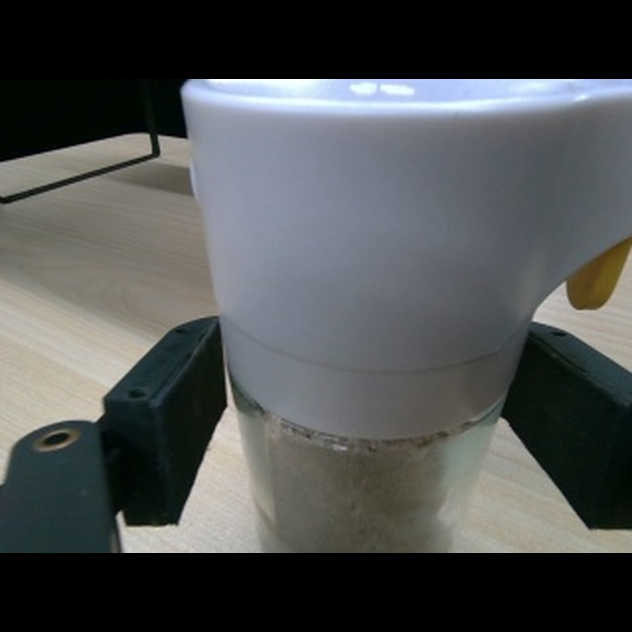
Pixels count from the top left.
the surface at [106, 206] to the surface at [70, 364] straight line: 7.9 inches
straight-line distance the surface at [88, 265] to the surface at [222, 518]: 7.8 inches
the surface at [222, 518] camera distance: 5.2 inches
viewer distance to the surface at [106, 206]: 13.7 inches
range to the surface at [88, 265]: 10.5 inches
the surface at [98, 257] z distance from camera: 10.8 inches
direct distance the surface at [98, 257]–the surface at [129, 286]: 1.9 inches
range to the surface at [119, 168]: 17.0 inches
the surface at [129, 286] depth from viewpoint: 9.6 inches
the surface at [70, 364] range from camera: 7.5 inches
